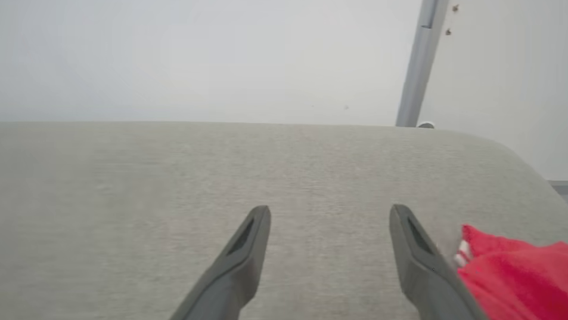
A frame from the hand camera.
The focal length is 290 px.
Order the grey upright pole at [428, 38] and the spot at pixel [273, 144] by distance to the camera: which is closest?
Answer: The spot at pixel [273, 144] is closer.
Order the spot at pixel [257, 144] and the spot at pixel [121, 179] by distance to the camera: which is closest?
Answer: The spot at pixel [121, 179] is closer.
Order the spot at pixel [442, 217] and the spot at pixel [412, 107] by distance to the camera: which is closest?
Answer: The spot at pixel [442, 217] is closer.
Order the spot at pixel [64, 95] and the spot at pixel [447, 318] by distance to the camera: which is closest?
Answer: The spot at pixel [447, 318] is closer.
